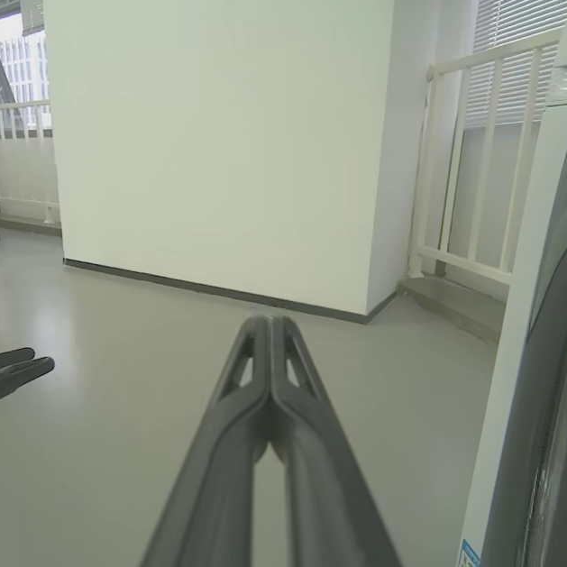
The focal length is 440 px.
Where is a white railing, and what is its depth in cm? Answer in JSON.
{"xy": [470, 218], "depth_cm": 180.9}
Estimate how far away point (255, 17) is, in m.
1.826
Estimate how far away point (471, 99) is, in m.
1.694
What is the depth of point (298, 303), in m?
2.051
